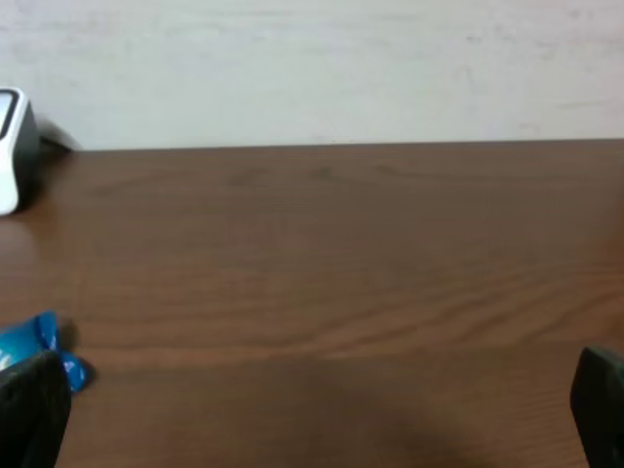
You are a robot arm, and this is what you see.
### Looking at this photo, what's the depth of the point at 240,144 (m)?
~0.585 m

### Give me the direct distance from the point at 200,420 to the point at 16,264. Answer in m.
~0.223 m

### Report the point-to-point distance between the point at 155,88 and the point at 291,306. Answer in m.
~0.311 m

